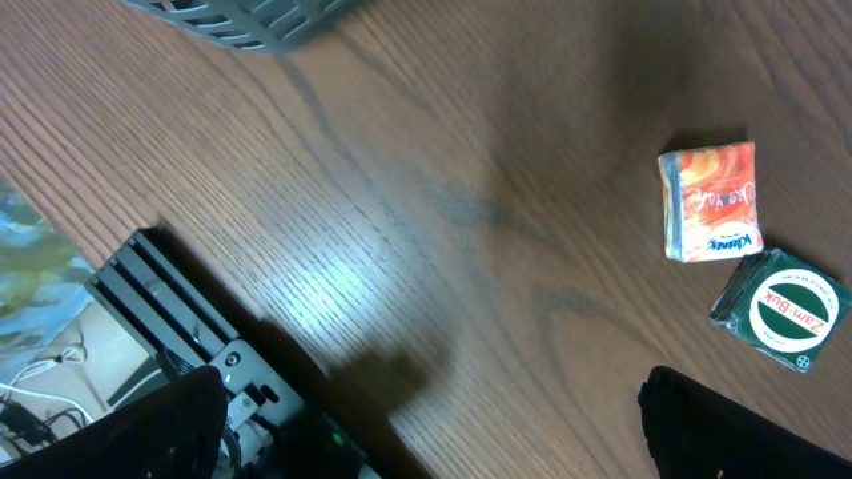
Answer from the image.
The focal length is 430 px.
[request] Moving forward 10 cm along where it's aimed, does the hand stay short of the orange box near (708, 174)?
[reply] Yes.
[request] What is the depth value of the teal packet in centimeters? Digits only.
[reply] 28.2
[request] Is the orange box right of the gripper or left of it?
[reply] right
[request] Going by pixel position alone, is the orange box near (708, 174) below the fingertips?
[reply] No.
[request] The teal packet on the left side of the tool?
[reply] No.
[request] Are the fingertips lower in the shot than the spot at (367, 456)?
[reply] No.
